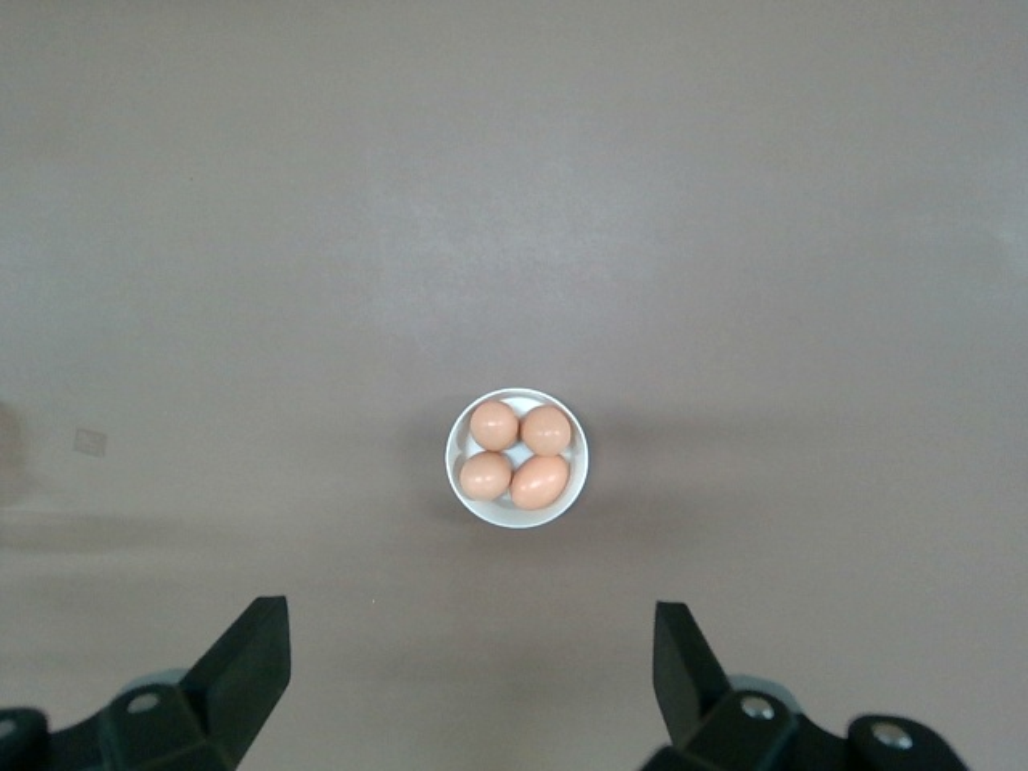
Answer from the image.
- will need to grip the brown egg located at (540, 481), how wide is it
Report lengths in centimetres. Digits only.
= 4.5
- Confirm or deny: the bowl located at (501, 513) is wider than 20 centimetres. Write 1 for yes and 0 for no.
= 0
